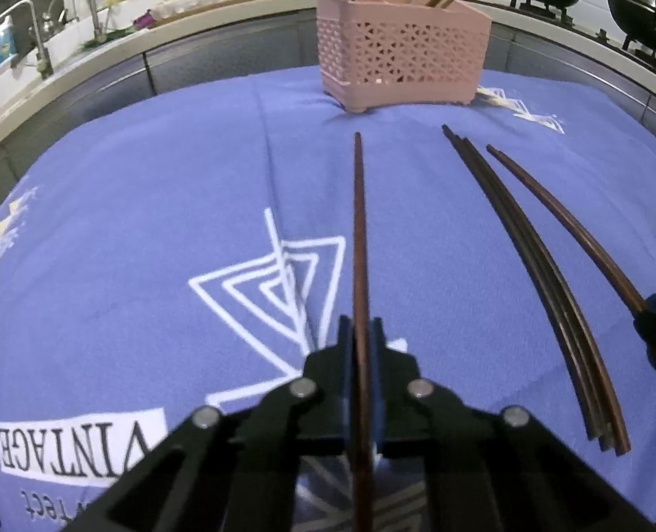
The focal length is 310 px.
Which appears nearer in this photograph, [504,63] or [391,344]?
[391,344]

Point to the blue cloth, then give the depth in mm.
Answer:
(151, 219), 180 mm

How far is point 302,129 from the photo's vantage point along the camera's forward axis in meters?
0.235

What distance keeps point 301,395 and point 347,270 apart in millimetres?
82

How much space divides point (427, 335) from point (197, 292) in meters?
0.111

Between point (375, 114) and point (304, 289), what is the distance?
0.608ft

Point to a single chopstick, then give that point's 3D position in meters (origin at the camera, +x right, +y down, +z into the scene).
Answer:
[360, 239], at (0.017, -0.013, 0.157)

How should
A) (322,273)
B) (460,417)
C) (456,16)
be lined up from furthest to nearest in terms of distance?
(456,16)
(322,273)
(460,417)

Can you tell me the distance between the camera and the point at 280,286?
0.145 metres

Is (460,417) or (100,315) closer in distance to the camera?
(460,417)

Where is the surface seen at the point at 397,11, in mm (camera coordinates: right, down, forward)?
(51, -206, 182)

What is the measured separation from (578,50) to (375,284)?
749 millimetres

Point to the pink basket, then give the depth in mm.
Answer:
(402, 62), 224 mm

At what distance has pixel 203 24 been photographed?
46.7 cm

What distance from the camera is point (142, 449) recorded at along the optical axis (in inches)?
3.83

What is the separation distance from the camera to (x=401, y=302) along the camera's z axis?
0.138m

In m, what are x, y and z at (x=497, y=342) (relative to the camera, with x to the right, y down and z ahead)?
(0.076, 0.035, 0.123)

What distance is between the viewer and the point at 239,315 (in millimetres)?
137

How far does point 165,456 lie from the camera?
0.186 feet

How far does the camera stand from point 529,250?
0.147 m
